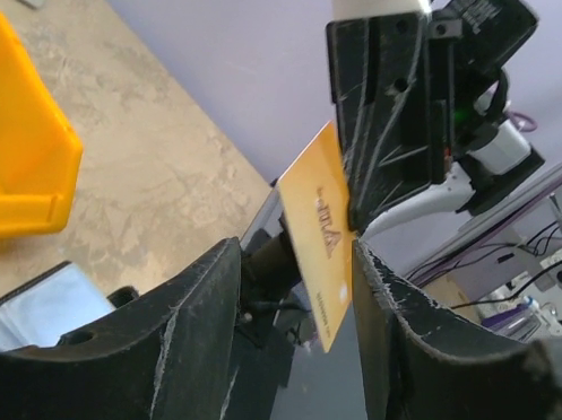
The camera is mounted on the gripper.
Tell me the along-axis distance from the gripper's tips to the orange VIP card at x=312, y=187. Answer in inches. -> 1.2
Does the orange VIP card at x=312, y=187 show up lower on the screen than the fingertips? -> no
